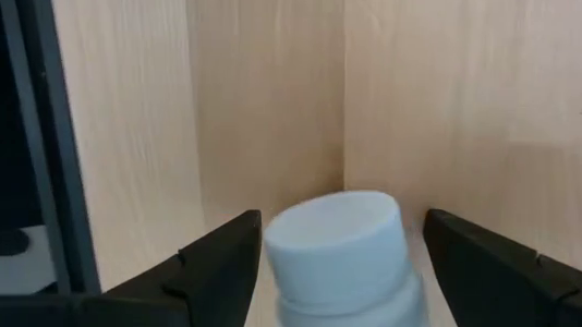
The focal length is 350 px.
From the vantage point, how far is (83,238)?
0.119 meters

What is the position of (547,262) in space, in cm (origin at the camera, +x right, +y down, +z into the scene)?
(5.1, 2.0, 6.7)

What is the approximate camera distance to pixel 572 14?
0.082 m

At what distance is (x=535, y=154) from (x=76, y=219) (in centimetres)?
14.0

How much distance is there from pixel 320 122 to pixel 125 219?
2.75 inches

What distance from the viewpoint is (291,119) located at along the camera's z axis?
3.88 inches

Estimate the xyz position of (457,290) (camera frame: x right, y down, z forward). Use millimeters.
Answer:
(42, 32, 86)

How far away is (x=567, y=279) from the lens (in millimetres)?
60

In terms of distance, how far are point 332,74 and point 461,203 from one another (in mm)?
52

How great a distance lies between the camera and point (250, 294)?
3.63 inches

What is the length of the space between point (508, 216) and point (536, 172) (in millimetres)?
14

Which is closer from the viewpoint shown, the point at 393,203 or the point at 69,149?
the point at 393,203

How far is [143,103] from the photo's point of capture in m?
0.103

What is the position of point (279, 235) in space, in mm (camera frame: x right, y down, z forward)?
(-3, 18, 86)

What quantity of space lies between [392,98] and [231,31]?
1.83 inches

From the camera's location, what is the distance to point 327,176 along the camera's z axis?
10.2 centimetres

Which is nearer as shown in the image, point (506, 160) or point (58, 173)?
point (506, 160)

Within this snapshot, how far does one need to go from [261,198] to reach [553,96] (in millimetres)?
84

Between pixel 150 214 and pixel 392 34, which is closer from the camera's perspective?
pixel 392 34

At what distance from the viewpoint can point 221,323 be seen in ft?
0.242

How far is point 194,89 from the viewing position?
0.328 ft
